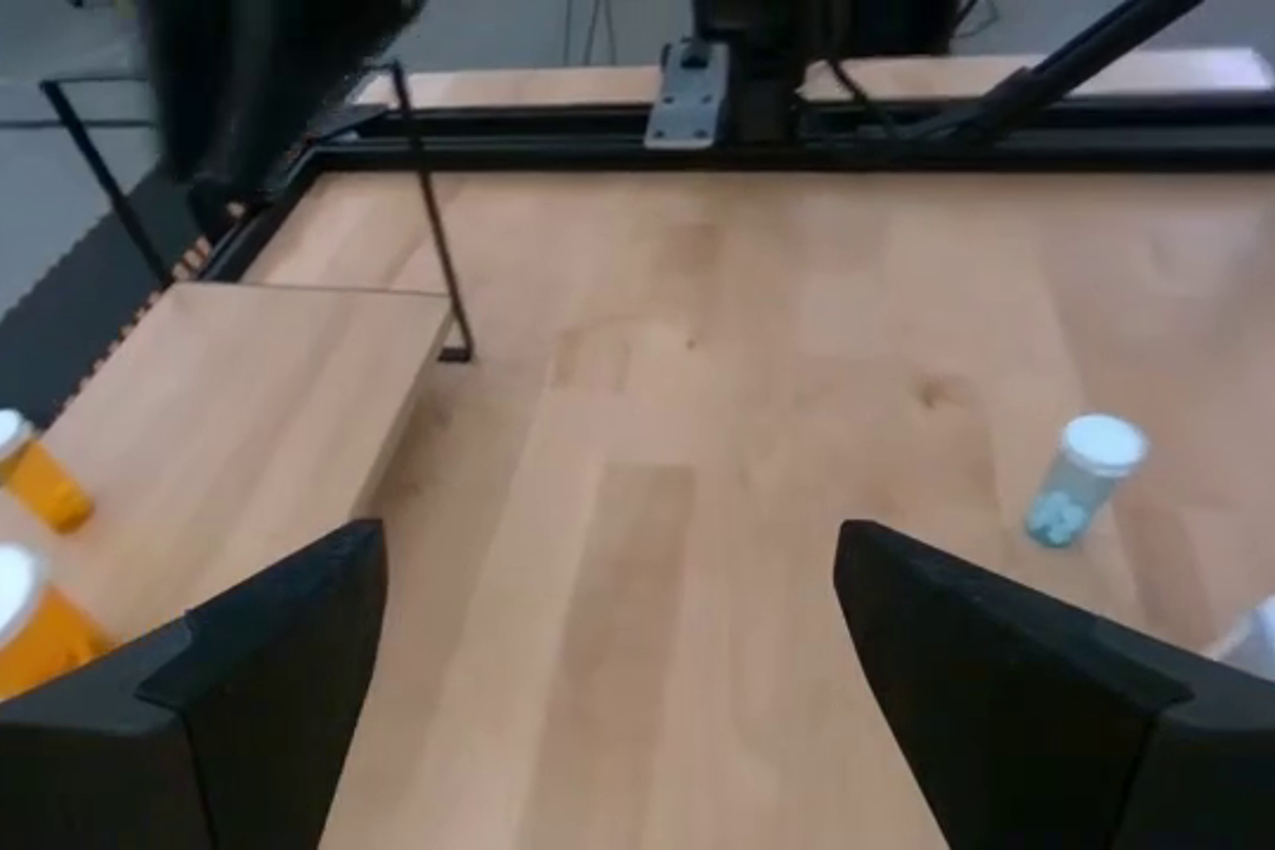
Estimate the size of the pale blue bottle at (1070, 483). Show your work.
Real span ~ 6.2 cm
Opposite edges: (1030, 533), (1122, 421)
Apparent span = sqrt((1122 - 1030)**2 + (533 - 421)**2) = 145 px
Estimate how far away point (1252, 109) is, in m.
0.497
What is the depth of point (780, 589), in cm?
34.1
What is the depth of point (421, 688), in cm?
33.3
